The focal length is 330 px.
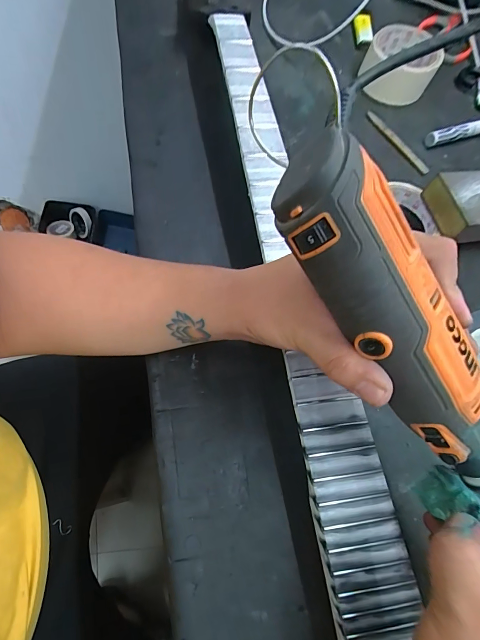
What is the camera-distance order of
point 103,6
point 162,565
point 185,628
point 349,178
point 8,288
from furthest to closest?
1. point 103,6
2. point 162,565
3. point 8,288
4. point 185,628
5. point 349,178

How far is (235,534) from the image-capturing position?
24.0 centimetres

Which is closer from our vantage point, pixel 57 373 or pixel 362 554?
pixel 362 554

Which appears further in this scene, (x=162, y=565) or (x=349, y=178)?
(x=162, y=565)

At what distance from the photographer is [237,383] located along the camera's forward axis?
0.313 metres

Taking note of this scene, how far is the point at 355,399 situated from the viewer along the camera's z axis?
29.0 cm

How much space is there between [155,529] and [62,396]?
57.0 cm

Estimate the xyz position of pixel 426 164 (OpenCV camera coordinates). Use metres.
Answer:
(0.231, -0.179, 0.545)

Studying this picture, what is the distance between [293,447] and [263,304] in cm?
13.4

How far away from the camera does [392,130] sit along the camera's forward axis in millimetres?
537

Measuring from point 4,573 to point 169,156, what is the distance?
48.7 cm

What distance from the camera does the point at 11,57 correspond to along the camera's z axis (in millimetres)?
1017

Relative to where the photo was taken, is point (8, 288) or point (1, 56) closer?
point (8, 288)

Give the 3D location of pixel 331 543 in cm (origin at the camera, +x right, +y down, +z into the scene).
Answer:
(6.8, 16.9, 22.7)

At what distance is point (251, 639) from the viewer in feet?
0.662

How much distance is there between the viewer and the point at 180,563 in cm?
21.9

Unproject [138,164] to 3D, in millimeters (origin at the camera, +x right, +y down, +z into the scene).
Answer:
(-123, -165, 426)

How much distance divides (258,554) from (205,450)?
0.095m

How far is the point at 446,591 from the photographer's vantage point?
17.1 cm

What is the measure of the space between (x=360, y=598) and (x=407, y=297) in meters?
0.208

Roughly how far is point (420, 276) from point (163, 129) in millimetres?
397

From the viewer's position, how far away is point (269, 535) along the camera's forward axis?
0.245 m

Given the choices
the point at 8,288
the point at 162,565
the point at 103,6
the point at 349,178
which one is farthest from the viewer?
the point at 103,6
